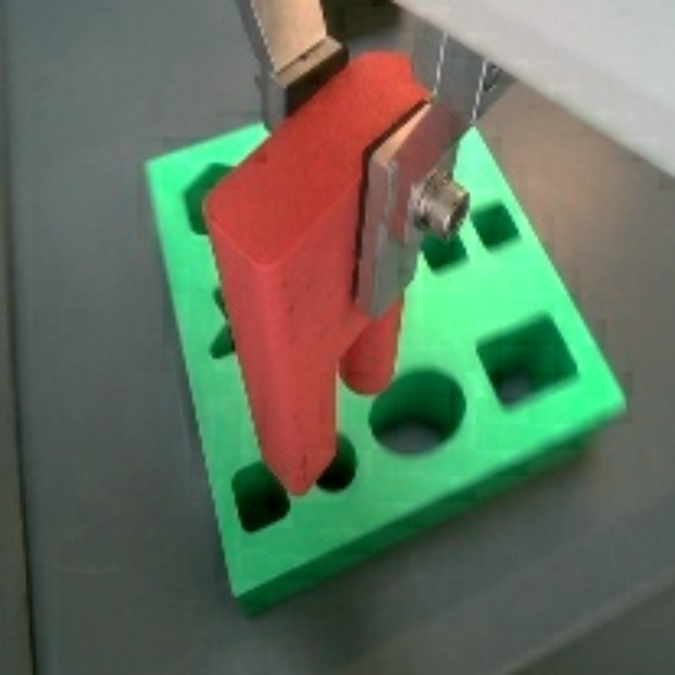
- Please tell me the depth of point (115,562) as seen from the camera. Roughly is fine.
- 11 inches
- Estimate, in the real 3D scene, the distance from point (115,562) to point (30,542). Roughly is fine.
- 2 inches
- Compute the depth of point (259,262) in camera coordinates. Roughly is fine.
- 4 inches
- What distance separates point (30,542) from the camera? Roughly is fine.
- 11 inches
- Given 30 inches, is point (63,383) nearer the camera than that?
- Yes
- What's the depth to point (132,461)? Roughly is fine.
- 12 inches
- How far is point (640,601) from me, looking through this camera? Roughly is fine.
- 12 inches
